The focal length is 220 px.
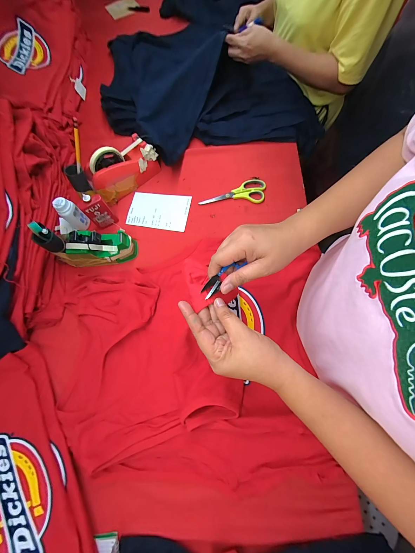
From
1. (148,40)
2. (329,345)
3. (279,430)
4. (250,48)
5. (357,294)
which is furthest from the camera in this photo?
(148,40)

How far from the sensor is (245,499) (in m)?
0.413

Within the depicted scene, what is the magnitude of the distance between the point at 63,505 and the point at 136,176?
0.727 m

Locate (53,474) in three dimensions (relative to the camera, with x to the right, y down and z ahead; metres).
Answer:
(-0.297, 0.382, 0.422)

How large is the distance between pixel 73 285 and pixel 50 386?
0.229m

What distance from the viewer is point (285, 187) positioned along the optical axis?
0.607m

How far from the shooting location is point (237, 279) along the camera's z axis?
296mm

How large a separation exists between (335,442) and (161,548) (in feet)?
1.331

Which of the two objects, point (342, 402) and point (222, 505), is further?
point (222, 505)

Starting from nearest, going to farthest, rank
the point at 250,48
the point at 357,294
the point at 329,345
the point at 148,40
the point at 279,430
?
the point at 357,294
the point at 329,345
the point at 279,430
the point at 250,48
the point at 148,40

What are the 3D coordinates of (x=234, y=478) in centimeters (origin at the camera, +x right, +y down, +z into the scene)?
(5.1, 38.1, 41.4)

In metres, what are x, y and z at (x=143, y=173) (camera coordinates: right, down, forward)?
(-0.179, -0.286, 0.611)

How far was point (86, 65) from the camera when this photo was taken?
77.9cm

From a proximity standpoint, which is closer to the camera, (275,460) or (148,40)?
(275,460)

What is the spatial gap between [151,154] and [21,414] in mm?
670

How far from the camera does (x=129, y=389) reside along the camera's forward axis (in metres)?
0.476

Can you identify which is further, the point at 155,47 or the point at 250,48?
the point at 155,47

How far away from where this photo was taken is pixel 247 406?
0.433 metres

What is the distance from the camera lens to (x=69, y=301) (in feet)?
1.767

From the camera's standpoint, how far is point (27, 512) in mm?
399

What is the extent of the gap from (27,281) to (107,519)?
1.647ft

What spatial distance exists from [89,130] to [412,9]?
103.8 cm

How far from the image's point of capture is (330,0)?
520 millimetres
